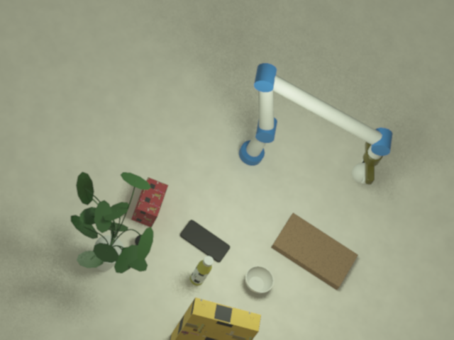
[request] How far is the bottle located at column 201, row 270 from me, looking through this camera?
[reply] about 17.1 feet
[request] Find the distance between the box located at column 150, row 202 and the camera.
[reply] about 17.4 feet
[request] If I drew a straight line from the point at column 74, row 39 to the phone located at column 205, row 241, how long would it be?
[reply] about 2.7 feet
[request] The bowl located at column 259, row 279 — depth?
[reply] about 17.6 feet
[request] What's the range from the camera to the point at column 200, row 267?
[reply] about 17.1 feet
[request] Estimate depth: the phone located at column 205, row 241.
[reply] about 17.6 feet
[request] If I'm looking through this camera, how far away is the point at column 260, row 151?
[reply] about 18.2 feet
